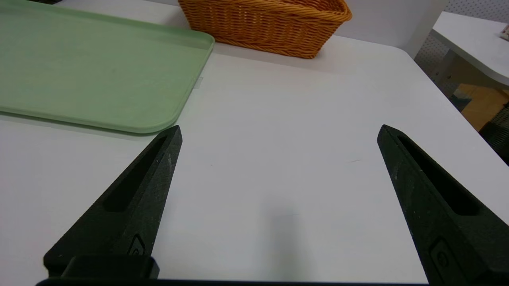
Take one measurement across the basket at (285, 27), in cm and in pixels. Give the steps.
True size ~ 23.9 cm
Edge pixels: (192, 29), (336, 29)
Apparent size = 336 - 192 = 144 px
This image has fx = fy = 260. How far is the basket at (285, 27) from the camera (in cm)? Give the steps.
Depth = focal length * true size / apparent size = 260 * 23.9 / 144 = 43.2 cm
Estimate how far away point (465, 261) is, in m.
0.064
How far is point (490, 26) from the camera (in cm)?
90.4
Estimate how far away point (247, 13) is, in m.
0.394
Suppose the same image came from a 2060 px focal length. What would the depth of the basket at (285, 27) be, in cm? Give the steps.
Depth = focal length * true size / apparent size = 2060 * 23.9 / 144 = 341.9 cm
